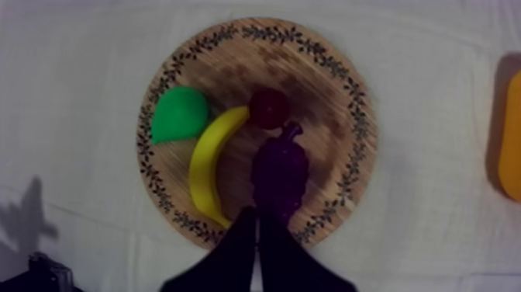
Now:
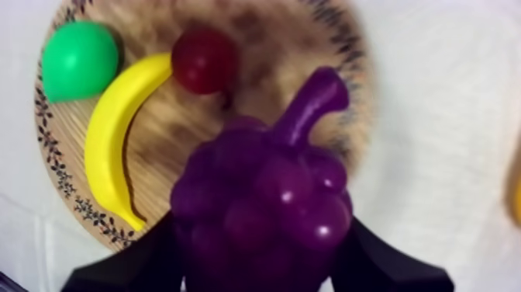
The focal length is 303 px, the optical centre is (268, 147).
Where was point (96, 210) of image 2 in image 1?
[191, 218]
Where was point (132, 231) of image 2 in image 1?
[221, 231]
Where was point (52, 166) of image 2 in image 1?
[153, 190]
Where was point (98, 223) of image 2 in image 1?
[194, 228]
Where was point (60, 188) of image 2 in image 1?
[160, 206]
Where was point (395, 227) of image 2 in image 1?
[404, 205]
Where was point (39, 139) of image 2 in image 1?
[142, 171]
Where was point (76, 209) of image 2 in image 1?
[174, 220]
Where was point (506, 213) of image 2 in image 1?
[490, 187]
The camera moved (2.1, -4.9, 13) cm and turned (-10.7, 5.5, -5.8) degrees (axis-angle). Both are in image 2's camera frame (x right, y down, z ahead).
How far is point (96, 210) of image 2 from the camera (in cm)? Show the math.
Same point in image 1: (191, 218)
Lens distortion: too large to triangulate
Depth ≈ 24.7 cm
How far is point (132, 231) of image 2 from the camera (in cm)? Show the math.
Same point in image 1: (221, 231)
Lens distortion: too large to triangulate
Depth ≈ 24.7 cm
